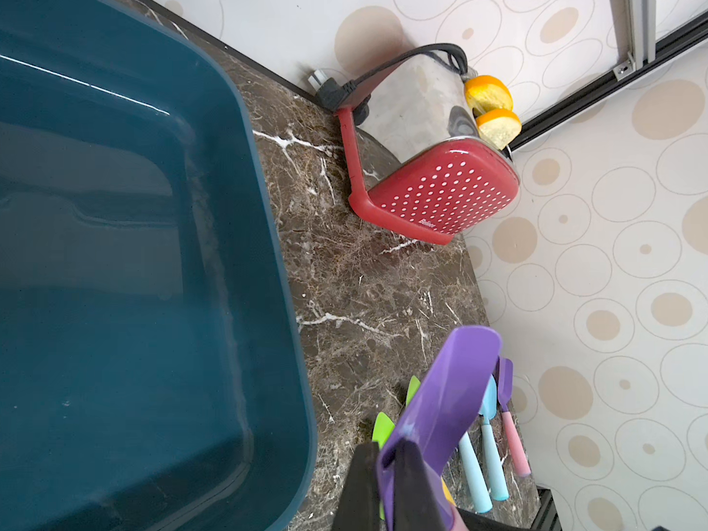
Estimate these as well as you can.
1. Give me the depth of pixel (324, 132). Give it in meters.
0.505
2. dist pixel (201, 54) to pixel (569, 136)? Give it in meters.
0.733
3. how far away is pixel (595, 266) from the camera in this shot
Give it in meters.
0.635
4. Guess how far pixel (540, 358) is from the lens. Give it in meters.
0.696
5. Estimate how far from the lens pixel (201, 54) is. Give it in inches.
11.4
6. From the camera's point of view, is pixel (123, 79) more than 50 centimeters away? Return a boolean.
False
